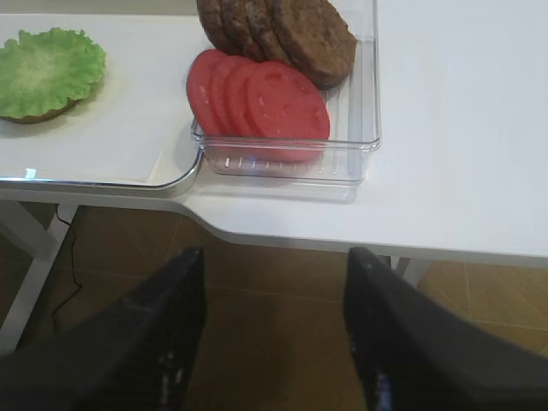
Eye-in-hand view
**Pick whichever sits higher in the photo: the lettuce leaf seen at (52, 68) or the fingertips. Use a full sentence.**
The lettuce leaf seen at (52, 68) is higher in the photo.

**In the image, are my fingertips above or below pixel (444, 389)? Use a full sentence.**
In the image, the fingertips are above pixel (444, 389).

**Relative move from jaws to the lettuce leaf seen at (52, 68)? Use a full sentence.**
In gripper coordinates, the offset from the fingertips to the lettuce leaf seen at (52, 68) is 8.0 inches left, 1.2 inches up and 11.8 inches forward.

